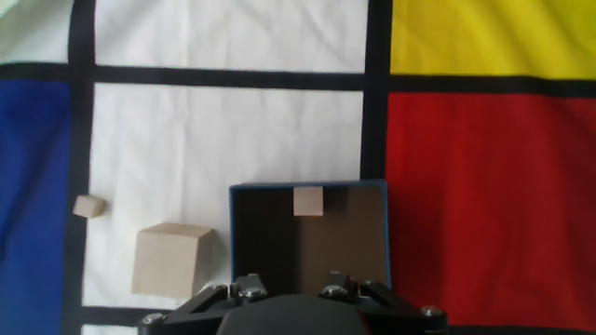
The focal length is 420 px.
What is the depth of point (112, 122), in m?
0.46
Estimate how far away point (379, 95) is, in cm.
45.3
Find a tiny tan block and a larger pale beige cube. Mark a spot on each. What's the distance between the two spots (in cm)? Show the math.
Tiny tan block: pixel (307, 194), depth ~ 42.3 cm
Larger pale beige cube: pixel (172, 254), depth ~ 40.0 cm
Offset in the image plane ~ 14.0 cm
Depth offset = 42.3 - 40.0 = 2.3 cm
Distance = sqrt(offset in the image plane**2 + depth offset**2) = sqrt(14.0**2 + 2.3**2) = 14.2 cm
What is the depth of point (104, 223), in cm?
46.2
